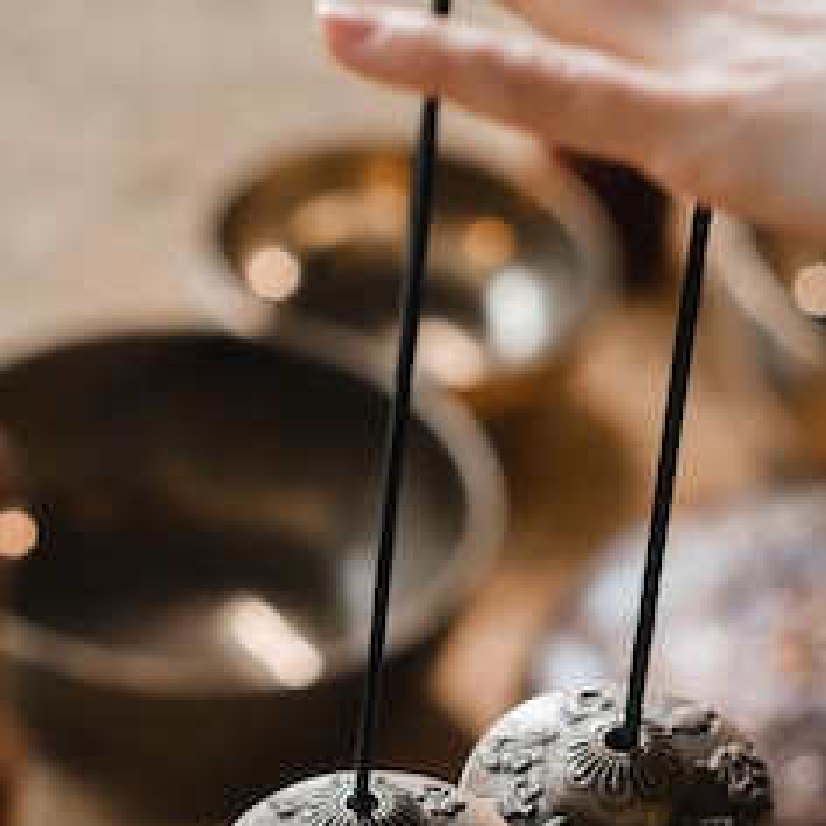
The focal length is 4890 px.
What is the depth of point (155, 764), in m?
1.490
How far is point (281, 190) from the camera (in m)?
1.791
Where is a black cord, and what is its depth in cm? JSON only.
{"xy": [663, 484], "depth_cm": 93.4}
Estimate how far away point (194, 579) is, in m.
1.638
